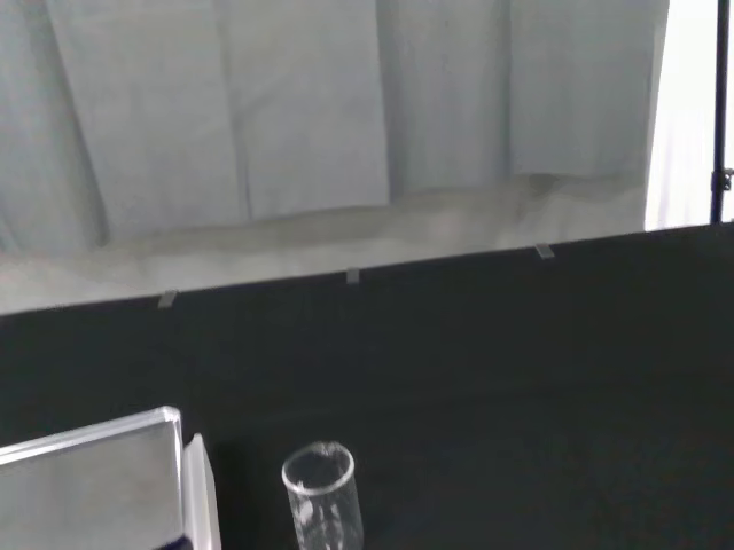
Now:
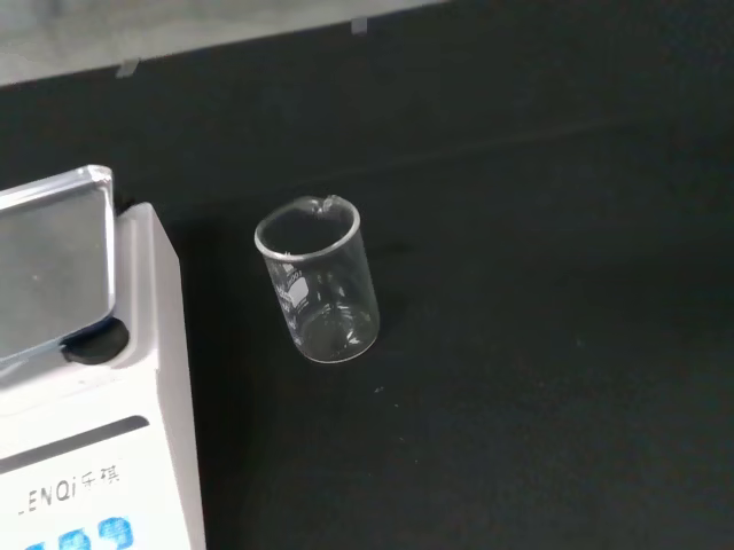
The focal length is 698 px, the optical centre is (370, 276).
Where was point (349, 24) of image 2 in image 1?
[344, 274]
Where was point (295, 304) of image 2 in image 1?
[303, 522]
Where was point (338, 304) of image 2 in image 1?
[334, 522]
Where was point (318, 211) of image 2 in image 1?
[325, 453]
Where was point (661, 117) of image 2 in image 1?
[571, 379]
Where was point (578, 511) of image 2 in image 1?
out of view
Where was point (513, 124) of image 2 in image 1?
[465, 375]
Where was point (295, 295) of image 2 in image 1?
[304, 515]
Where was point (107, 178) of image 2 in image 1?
[176, 418]
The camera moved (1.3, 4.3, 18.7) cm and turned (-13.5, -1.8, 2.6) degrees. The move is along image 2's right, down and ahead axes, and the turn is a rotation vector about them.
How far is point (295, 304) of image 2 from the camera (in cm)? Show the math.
Match in image 1: (303, 522)
Lens distortion: small
Without the rotation = (303, 522) rotated by (13.5, 1.8, -2.6) degrees = (335, 350)
Parallax in y = 350 - 304 = 46 px
Pixels from centre = 350 - 276 = 74 px
Depth = (focal length × move down - pixels from centre × move ahead) / parallax = (698 × 4.3 - 74 × 18.7) / 46 = (3001.4 - 1383.8) / 46 = 1617.6 / 46 = 35.2 cm
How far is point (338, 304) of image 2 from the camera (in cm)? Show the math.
Match in image 1: (334, 522)
Lens distortion: small
Without the rotation = (334, 522) rotated by (13.5, 1.8, -2.6) degrees = (364, 349)
Parallax in y = 349 - 304 = 45 px
Pixels from centre = 349 - 276 = 73 px
Depth = (focal length × move down - pixels from centre × move ahead) / parallax = (698 × 4.3 - 73 × 18.7) / 45 = (3001.4 - 1365.1) / 45 = 1636.3 / 45 = 36.4 cm
